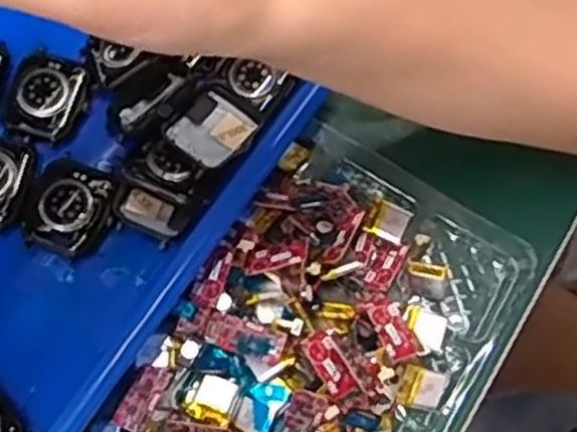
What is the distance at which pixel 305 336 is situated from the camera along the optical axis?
347 mm

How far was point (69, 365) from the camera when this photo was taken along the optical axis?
0.351m

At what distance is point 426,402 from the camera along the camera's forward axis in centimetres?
35.1

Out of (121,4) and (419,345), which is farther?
(419,345)

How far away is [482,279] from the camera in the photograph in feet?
1.234

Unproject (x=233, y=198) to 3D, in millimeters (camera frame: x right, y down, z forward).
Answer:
(-27, -9, 390)

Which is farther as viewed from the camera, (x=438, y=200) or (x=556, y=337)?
(x=556, y=337)

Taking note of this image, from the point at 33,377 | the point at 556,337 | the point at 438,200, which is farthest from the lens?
the point at 556,337

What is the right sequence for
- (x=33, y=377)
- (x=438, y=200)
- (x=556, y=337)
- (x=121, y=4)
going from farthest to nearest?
(x=556, y=337), (x=438, y=200), (x=33, y=377), (x=121, y=4)

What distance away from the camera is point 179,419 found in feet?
1.109

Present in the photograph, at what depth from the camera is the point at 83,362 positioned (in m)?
0.354

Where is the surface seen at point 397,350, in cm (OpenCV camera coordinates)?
(4.7, 5.8, 33.8)

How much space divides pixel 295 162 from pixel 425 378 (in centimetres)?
12.1

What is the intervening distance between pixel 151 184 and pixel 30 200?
59mm

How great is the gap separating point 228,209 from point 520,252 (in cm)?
14.2

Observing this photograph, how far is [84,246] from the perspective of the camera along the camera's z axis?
356 millimetres

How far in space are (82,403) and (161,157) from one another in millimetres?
116

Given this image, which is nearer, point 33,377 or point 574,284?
point 33,377

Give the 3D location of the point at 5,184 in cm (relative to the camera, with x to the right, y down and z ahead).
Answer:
(-12.9, -1.4, 36.2)

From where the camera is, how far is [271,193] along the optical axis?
0.367m

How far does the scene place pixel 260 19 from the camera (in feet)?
0.702

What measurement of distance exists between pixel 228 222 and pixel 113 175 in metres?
0.059
